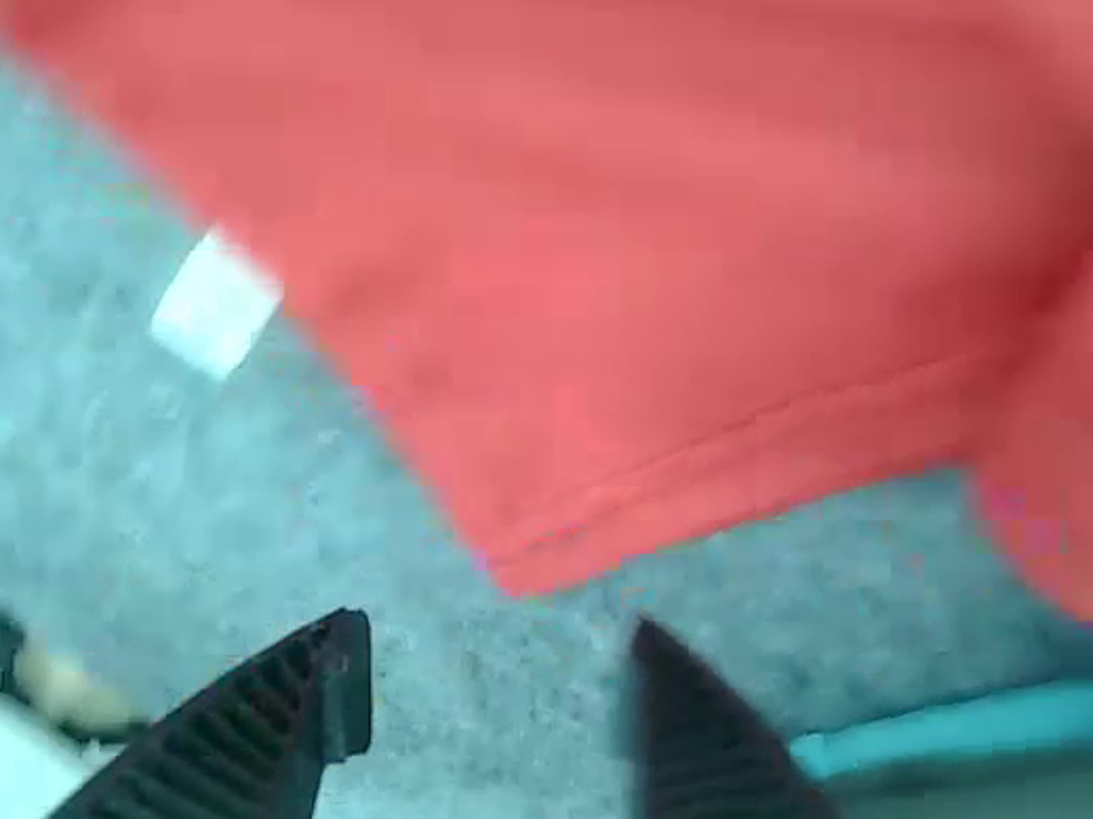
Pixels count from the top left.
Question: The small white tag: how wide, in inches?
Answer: Something like 0.7 in.

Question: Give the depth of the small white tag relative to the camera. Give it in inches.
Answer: The depth is 6.7 in.

